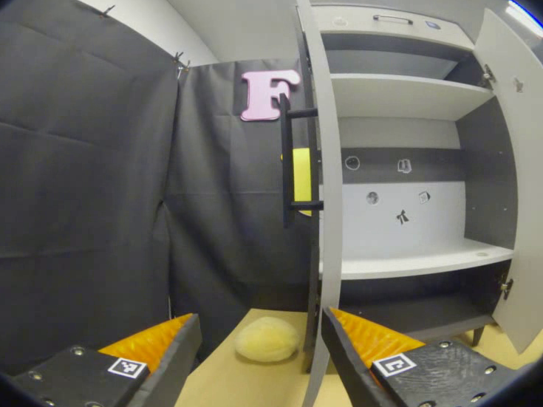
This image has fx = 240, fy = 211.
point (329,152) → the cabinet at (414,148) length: 65.1 cm.
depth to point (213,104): 103.0 cm.
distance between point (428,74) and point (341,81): 41.5 cm.
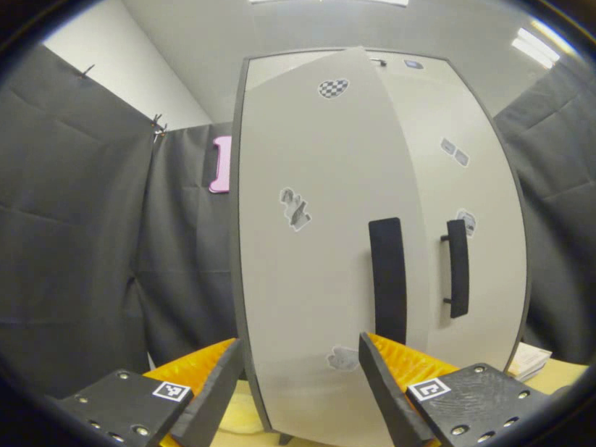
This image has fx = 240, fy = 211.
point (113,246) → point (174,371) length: 88.6 cm.
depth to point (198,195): 91.2 cm.
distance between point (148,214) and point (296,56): 88.7 cm.
